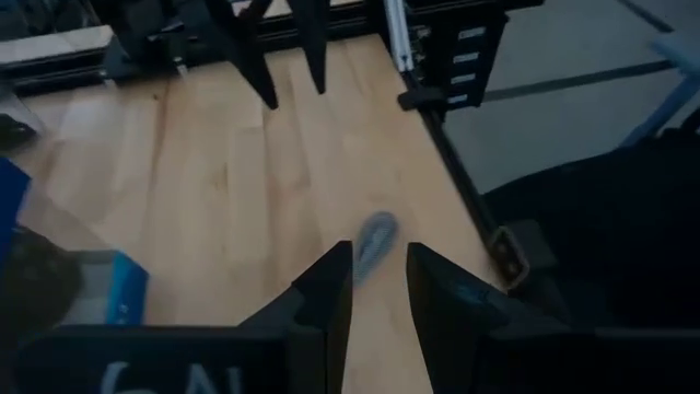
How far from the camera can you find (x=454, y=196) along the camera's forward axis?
14.84 inches

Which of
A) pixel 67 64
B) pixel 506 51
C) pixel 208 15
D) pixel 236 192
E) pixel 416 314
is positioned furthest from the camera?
pixel 506 51

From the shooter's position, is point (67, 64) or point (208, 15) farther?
point (67, 64)

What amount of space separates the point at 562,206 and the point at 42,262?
510 mm

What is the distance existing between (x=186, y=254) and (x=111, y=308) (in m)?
0.088

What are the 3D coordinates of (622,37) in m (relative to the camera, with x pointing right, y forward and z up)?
(1.512, 1.959, 0.910)

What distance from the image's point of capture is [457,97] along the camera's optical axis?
26.85 inches

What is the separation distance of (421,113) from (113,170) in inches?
15.39

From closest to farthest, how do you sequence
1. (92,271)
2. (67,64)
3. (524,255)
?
(524,255)
(92,271)
(67,64)

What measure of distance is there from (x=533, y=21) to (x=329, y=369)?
2557 mm

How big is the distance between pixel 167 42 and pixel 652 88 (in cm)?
210.5

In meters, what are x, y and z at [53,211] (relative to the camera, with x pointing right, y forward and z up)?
(-0.218, 0.256, -0.008)

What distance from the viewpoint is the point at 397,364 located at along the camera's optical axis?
0.943 ft

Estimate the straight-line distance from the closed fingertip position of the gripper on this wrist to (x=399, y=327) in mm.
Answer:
215

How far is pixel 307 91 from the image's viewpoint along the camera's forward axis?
496 millimetres

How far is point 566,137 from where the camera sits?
5.049 ft

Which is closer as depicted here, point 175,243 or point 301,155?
point 175,243

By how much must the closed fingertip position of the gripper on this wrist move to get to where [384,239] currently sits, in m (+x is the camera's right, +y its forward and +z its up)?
(0.020, 0.227, -0.017)

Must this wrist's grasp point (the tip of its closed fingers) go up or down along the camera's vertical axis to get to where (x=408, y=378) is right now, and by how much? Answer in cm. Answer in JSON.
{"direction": "down", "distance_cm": 12.3}

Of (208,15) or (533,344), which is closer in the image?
(533,344)

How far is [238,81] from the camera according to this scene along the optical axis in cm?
51.8

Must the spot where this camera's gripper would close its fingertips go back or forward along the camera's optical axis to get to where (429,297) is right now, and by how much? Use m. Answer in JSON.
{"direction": "back", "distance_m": 0.025}

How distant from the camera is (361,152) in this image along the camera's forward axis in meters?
0.422

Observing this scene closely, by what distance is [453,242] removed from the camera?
13.61 inches

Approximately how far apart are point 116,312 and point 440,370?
0.966ft

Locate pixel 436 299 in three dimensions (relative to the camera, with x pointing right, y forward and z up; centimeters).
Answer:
(1.9, 8.0, -2.2)

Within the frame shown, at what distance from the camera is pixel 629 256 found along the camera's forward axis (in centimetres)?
37.3
